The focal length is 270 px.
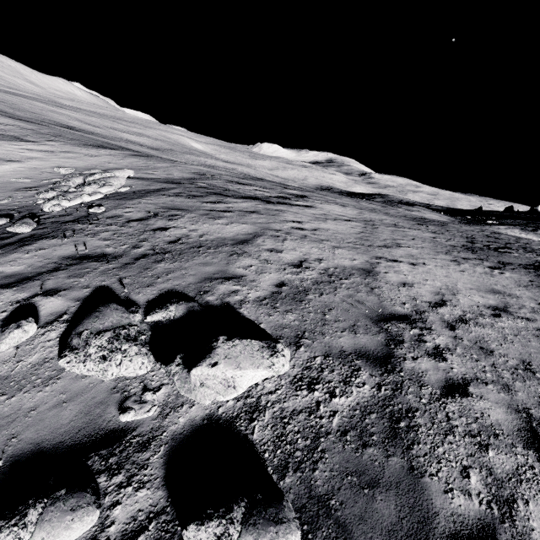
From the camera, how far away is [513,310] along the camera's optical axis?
804cm

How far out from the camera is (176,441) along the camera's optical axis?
3500 mm

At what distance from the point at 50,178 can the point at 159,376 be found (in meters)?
16.4

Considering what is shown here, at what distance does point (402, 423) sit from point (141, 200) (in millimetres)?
11958

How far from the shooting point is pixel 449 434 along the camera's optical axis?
12.0 feet

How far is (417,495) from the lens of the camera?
9.81ft

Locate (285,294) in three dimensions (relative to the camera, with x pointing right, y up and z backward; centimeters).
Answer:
(38, -61, -662)

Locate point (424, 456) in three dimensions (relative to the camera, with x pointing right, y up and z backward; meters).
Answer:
(1.92, -2.32, -3.35)

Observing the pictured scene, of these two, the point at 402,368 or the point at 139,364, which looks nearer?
the point at 139,364

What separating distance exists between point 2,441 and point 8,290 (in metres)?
3.96

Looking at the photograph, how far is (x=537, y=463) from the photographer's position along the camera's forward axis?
351 centimetres

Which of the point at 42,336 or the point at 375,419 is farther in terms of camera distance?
the point at 42,336

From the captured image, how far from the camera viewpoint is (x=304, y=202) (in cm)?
1844

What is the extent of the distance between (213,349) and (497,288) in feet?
34.6

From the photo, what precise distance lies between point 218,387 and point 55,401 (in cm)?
245

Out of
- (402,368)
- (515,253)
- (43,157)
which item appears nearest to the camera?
(402,368)

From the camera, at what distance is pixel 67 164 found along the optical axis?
58.9 ft

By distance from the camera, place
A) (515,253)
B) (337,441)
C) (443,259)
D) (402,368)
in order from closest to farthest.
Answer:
1. (337,441)
2. (402,368)
3. (443,259)
4. (515,253)

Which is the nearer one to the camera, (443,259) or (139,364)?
(139,364)

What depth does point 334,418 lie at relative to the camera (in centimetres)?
385

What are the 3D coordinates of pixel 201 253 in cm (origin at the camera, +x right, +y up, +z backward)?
(-209, 50, -819)

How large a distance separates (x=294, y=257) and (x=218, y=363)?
5.12 m

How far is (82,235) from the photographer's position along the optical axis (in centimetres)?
868
